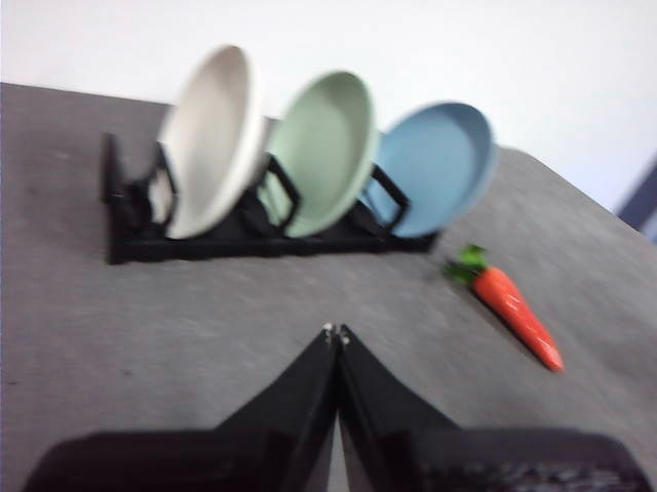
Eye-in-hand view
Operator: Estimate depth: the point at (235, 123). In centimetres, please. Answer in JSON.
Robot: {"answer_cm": 48.0}
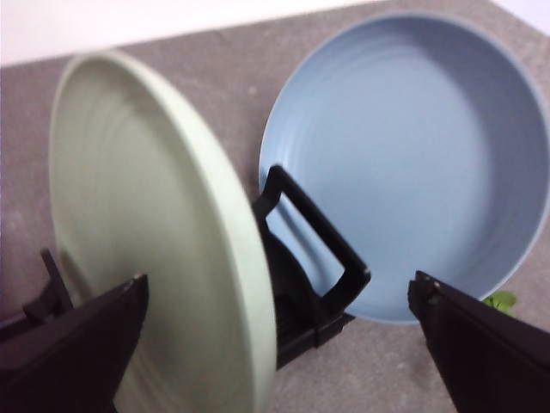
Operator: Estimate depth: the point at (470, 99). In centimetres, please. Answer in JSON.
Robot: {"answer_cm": 23.9}
